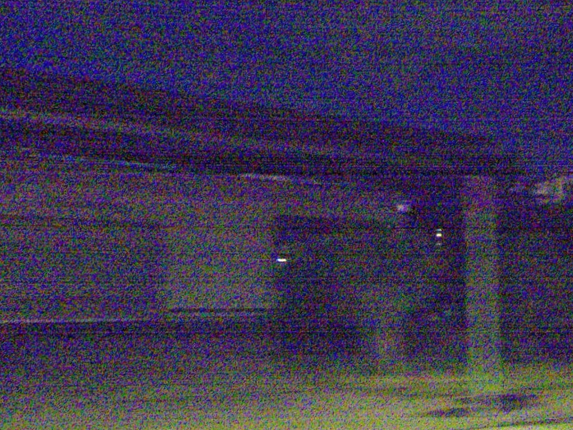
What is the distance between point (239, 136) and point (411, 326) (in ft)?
20.2

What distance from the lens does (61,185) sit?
61.9ft

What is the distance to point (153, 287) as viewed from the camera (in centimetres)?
1978

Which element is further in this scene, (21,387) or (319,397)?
(21,387)

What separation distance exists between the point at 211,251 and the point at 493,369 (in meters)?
10.7

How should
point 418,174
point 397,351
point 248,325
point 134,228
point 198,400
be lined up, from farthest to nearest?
point 418,174 → point 134,228 → point 248,325 → point 397,351 → point 198,400

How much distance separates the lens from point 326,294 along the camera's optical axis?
13.3 meters

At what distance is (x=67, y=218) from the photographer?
63.1 ft

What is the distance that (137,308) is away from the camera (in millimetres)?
19615

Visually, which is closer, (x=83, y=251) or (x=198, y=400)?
(x=198, y=400)

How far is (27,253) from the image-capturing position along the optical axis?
1886 centimetres

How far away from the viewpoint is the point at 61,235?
62.9ft

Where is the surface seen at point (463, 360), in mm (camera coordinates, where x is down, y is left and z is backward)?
(2517, -3186, -11886)

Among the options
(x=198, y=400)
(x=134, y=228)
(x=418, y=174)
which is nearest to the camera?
(x=198, y=400)

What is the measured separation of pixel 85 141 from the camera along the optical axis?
19.3 m

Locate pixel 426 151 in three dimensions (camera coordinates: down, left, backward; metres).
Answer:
(-1.65, -3.75, -18.29)

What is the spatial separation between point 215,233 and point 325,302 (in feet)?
26.2

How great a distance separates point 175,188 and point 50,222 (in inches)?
126

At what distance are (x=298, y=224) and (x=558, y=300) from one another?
995cm

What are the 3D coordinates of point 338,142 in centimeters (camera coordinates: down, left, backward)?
(-173, -133, -1736)

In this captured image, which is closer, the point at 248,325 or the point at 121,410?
the point at 121,410

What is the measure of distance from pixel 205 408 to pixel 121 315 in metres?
11.8

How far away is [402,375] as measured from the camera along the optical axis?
404 inches
